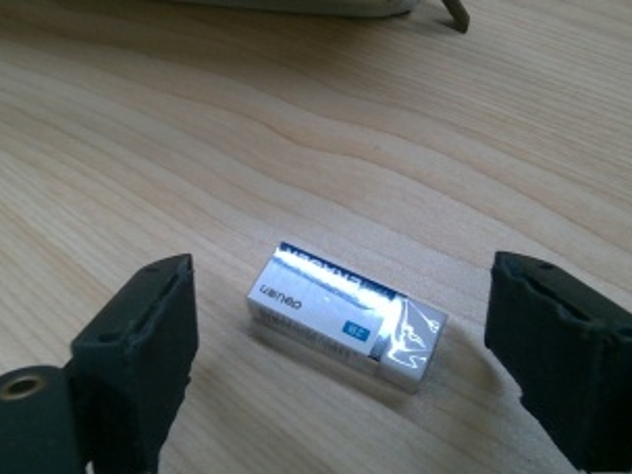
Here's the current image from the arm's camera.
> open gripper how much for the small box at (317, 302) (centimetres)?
about 1.9 centimetres
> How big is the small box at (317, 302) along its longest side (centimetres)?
about 4.3 centimetres
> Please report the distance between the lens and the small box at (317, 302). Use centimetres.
about 10.4 centimetres
